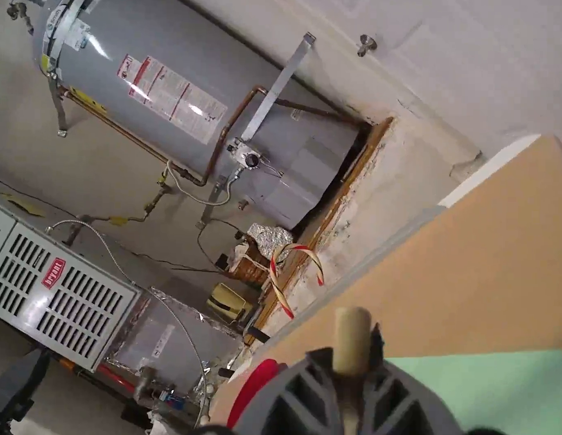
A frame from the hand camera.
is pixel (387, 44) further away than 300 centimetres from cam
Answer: nope
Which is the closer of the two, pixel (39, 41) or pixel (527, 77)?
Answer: pixel (527, 77)
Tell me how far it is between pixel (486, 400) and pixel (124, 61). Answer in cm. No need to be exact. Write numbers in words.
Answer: one hundred eighty-two centimetres
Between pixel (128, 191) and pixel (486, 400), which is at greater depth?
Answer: pixel (128, 191)
